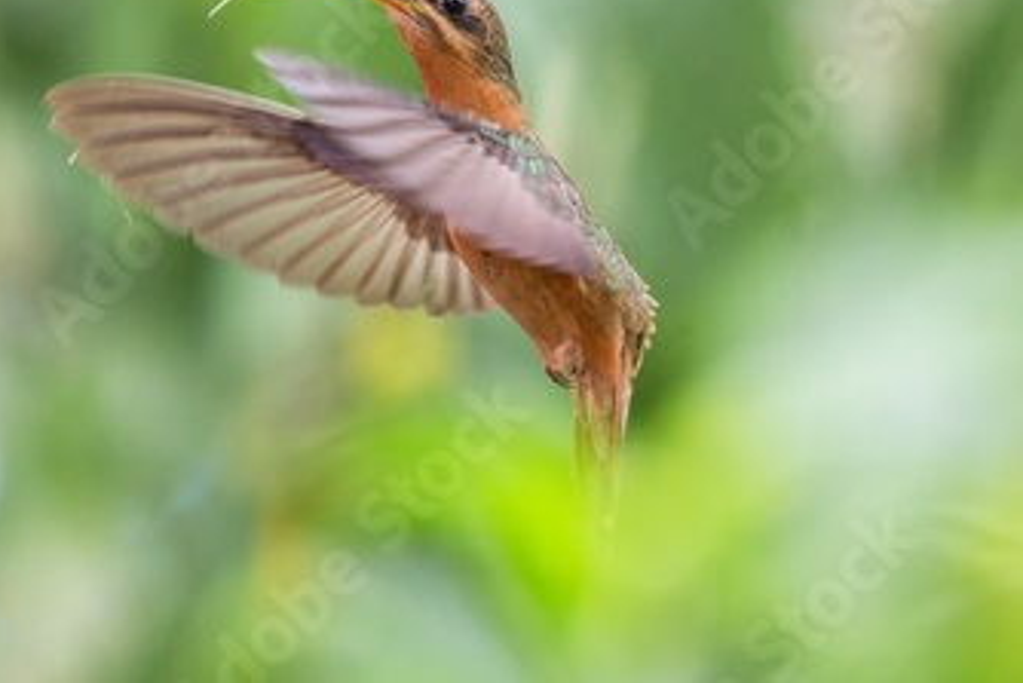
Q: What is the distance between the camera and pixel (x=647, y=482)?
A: 0.736 m
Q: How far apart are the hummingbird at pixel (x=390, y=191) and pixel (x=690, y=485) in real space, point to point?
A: 0.235 m
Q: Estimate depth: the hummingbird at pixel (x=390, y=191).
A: 0.502 m
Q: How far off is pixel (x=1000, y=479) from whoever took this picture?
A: 0.651 m
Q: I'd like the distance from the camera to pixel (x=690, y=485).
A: 0.720 m
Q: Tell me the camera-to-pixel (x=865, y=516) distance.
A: 0.649 m
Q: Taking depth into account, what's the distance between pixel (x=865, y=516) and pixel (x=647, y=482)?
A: 0.092 m
